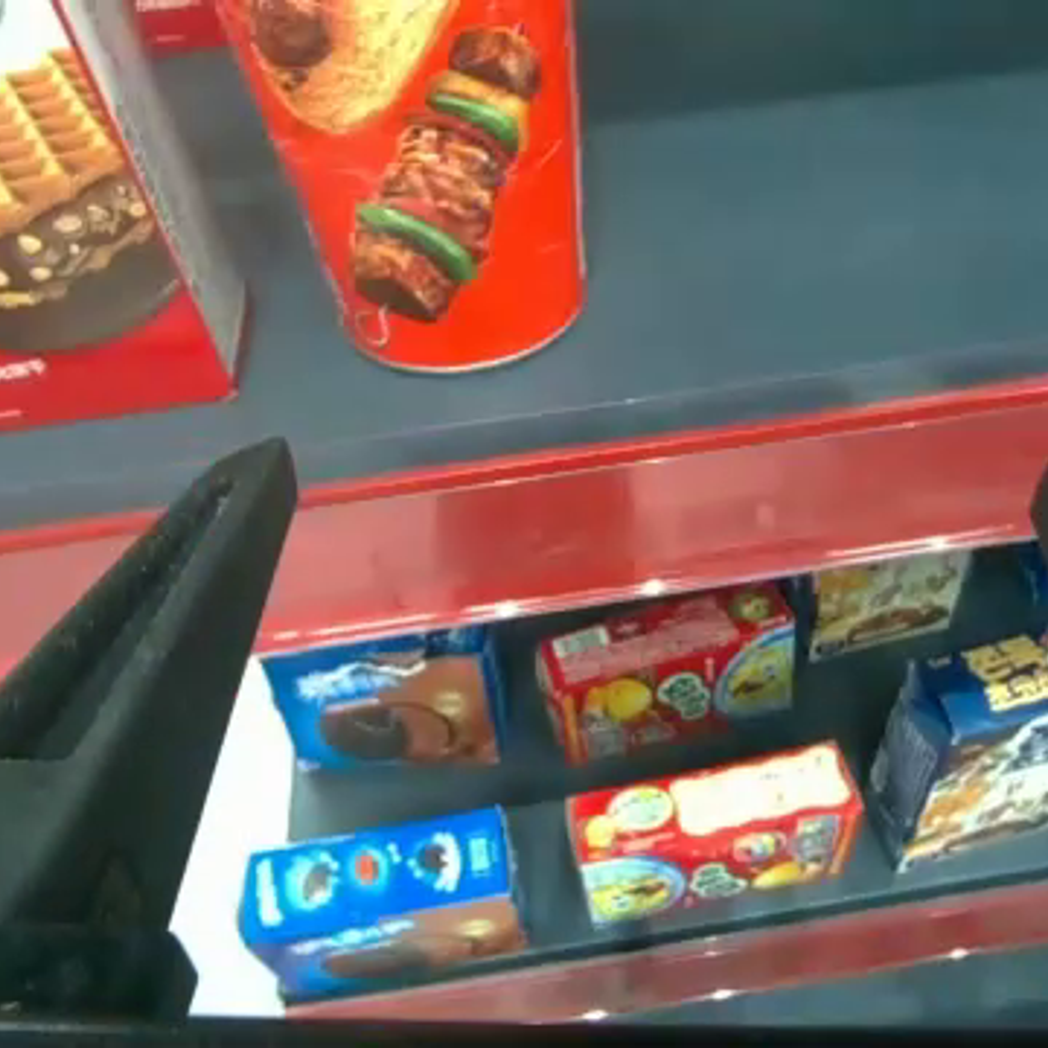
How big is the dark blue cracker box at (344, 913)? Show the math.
Actual size: about 13.3 cm
Edge pixels: (244, 932), (513, 883)
Size in pixels = sqrt((513 - 244)^2 + (932 - 883)^2) = 273 px
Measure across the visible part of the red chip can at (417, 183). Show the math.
Actual size: about 6.1 cm
Edge pixels: (297, 187), (576, 180)
Size in pixels = sqrt((576 - 297)^2 + (187 - 180)^2) = 279 px
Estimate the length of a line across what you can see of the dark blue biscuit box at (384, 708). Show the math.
Actual size: about 13.1 cm
Edge pixels: (286, 723), (499, 692)
Size in pixels = sqrt((499 - 286)^2 + (723 - 692)^2) = 215 px
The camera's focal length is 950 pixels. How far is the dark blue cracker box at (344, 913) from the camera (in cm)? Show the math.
Depth = focal length * actual size / size in pixels = 950 * 13.3 / 273 = 46.3 cm
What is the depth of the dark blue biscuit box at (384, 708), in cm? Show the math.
Depth = focal length * actual size / size in pixels = 950 * 13.1 / 215 = 57.9 cm
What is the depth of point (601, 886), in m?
0.502
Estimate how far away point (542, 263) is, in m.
0.221
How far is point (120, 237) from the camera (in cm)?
19.7
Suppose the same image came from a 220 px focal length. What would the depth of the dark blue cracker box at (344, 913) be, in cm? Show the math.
Depth = focal length * actual size / size in pixels = 220 * 13.3 / 273 = 10.7 cm
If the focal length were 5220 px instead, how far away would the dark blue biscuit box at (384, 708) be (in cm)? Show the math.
Depth = focal length * actual size / size in pixels = 5220 * 13.1 / 215 = 318.1 cm
